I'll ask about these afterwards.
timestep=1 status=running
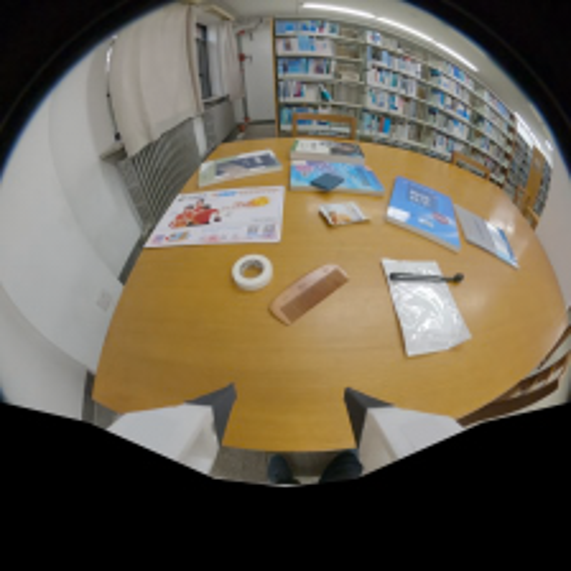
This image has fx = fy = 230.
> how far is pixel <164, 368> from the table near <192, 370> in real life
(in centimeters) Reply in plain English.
That's roughly 4.8 centimeters.
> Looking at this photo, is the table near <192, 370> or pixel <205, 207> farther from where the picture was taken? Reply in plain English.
Pixel <205, 207> is the more distant one.
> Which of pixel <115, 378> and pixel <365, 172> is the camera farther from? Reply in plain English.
Farther: pixel <365, 172>
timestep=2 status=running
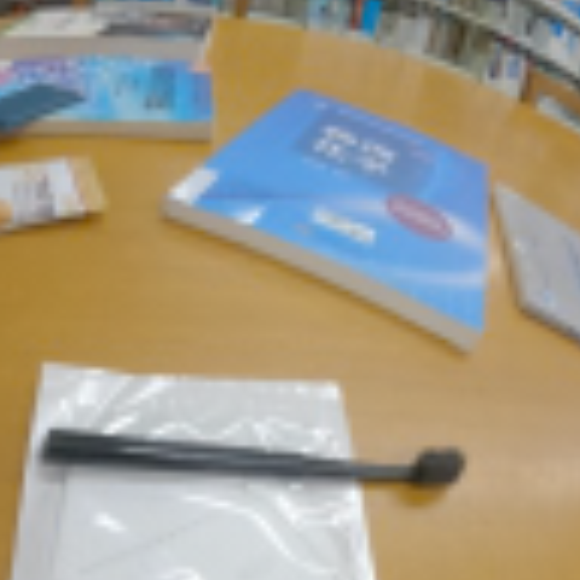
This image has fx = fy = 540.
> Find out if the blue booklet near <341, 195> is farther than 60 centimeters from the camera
no
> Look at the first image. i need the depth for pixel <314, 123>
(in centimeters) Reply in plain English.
Looks like 196.7 centimeters.
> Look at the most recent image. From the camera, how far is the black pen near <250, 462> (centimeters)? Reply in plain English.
Roughly 20.1 centimeters from the viewpoint.
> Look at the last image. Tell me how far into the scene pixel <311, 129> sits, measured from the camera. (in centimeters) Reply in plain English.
I'd say 44.6 centimeters.
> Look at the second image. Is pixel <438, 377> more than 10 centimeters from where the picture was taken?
yes
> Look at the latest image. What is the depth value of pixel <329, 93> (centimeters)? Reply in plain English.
57.5 centimeters.
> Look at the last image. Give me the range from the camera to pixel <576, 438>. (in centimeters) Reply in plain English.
Maybe 28.1 centimeters.
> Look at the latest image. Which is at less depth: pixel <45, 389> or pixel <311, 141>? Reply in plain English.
Pixel <45, 389>, by the look of it.
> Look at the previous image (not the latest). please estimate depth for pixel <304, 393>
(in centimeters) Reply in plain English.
Roughly 26.0 centimeters.
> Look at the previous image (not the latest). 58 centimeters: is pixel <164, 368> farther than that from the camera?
no
